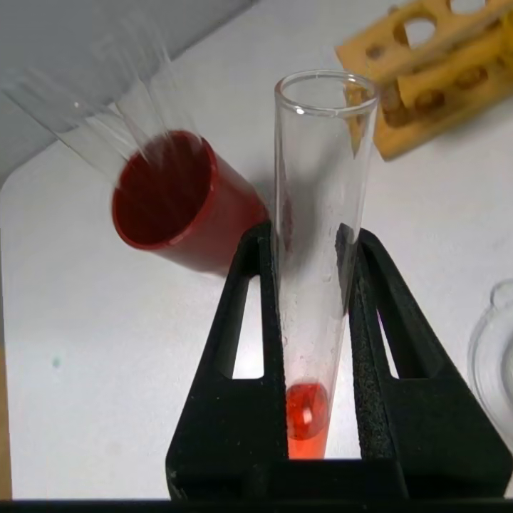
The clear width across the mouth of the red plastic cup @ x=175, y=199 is 2.9 in.
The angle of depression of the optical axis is 58 degrees.
